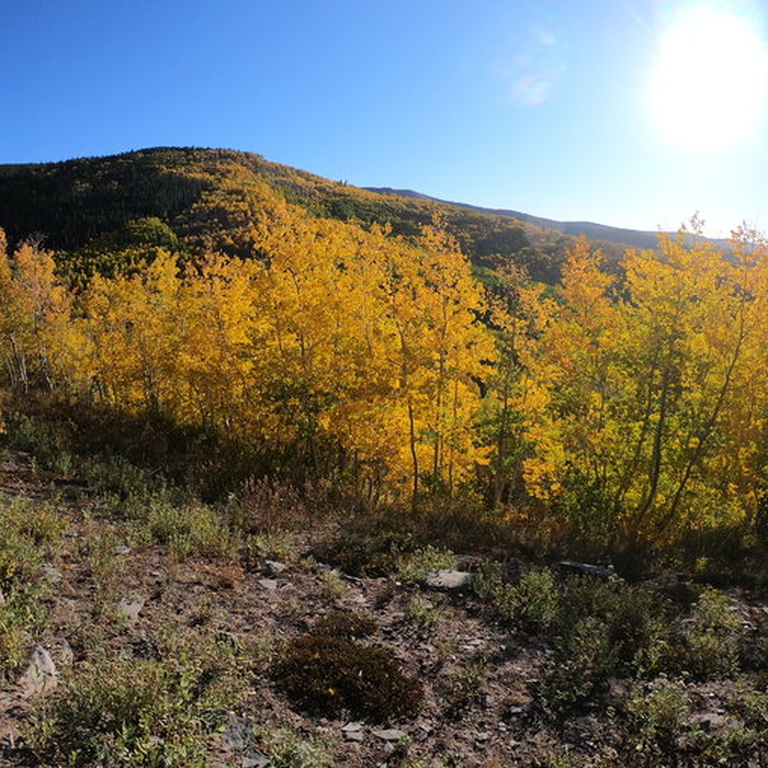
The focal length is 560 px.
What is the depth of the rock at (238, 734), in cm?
496.7
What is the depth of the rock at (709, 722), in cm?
581.2
